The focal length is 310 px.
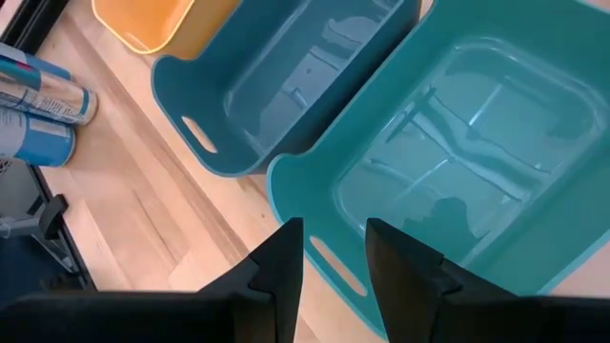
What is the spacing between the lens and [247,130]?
30.2cm

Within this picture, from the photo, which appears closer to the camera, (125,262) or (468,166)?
(468,166)

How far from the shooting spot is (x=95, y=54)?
0.432 m

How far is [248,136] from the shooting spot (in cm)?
29.9

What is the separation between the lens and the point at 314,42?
0.937 ft

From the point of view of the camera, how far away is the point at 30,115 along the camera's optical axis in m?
0.364

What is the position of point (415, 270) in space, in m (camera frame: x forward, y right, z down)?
(0.068, 0.024, 0.021)

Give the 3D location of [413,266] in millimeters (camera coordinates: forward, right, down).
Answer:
(69, 24, 21)

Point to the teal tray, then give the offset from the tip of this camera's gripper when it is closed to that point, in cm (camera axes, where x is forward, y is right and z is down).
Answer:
(457, 163), offset (11.2, 9.9, -2.6)

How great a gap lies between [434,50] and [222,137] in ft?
0.606

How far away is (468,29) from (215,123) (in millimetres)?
219

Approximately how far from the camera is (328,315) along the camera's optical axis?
245 millimetres

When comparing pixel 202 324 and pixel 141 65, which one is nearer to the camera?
pixel 202 324

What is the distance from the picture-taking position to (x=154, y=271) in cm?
32.5

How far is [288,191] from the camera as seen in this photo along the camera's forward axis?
0.671 feet

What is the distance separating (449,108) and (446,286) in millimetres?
199

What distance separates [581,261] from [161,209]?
13.48 inches

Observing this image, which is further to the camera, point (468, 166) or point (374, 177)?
point (374, 177)
